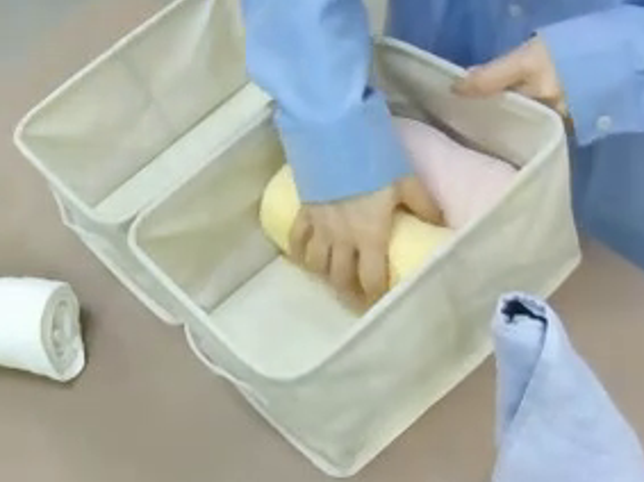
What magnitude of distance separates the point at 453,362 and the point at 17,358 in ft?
1.252

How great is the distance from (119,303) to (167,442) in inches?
6.58

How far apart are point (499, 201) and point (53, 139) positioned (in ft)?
1.519

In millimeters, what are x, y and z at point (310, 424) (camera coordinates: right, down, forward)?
(-6, 121, 541)

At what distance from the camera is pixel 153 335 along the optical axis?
0.733 metres

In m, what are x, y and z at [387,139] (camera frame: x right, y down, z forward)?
(0.050, -0.076, 0.613)

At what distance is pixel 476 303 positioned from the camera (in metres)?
0.582

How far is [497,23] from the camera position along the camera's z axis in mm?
686

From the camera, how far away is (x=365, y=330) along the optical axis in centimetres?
51.0

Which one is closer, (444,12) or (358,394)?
(358,394)

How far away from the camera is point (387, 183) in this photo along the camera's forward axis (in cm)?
61.3

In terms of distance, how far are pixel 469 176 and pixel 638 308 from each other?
0.559 ft

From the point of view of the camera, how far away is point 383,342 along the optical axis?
1.738 feet

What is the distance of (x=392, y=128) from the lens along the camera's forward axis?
0.622m

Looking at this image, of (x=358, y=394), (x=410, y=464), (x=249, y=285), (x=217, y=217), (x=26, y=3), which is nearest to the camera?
(x=358, y=394)

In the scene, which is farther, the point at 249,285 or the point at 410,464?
the point at 249,285

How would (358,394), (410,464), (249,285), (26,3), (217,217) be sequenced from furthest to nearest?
(26,3) → (249,285) → (217,217) → (410,464) → (358,394)

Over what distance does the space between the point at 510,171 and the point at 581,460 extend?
0.264 metres

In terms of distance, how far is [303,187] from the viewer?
0.624 m

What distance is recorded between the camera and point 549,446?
1.446 feet

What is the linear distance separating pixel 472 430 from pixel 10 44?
288.2 centimetres

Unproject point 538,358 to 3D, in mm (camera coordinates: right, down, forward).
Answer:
(115, 59, 424)

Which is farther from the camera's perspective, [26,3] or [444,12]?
[26,3]
